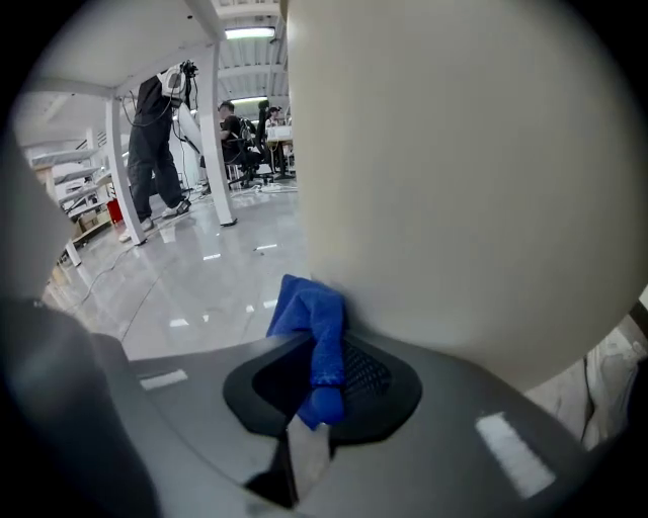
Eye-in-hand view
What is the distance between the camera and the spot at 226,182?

About 17.9 inches.

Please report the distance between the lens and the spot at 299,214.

About 22.9 inches.

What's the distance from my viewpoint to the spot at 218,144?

About 14.6 inches.

